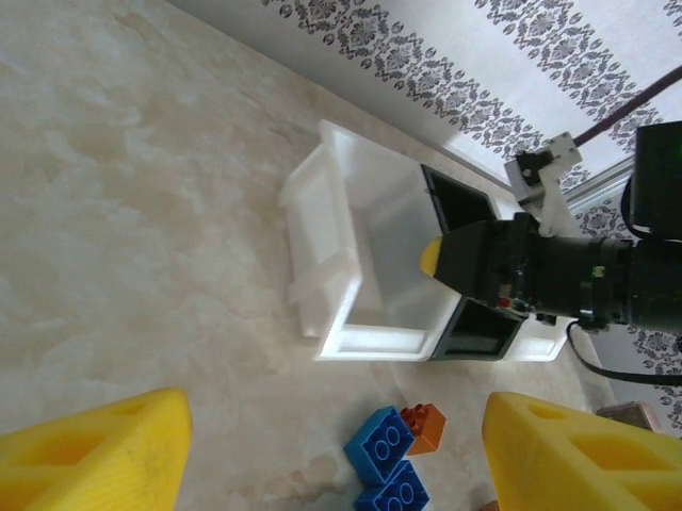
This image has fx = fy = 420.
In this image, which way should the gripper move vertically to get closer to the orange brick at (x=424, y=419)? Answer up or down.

down

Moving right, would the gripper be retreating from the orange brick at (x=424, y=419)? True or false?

false

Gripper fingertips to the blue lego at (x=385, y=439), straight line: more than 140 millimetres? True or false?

true

